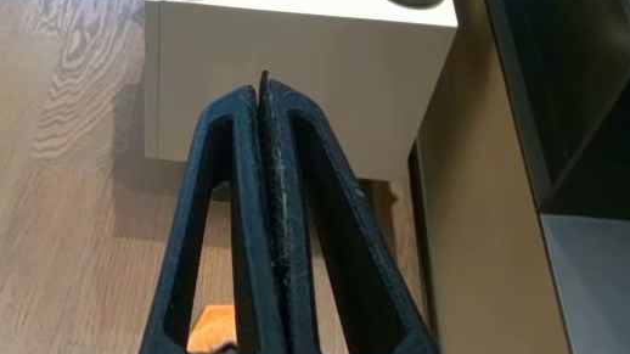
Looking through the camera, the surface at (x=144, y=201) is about 1222 millimeters away.
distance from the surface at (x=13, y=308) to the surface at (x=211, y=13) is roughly 503 millimeters
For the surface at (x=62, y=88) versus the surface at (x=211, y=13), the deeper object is the surface at (x=62, y=88).
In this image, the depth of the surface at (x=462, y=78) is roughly 1127 millimeters.
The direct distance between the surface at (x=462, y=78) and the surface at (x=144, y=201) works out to 515 millimeters.
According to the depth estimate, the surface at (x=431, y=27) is 978 millimeters from the camera.
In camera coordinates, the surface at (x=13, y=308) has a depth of 1065 millimeters.
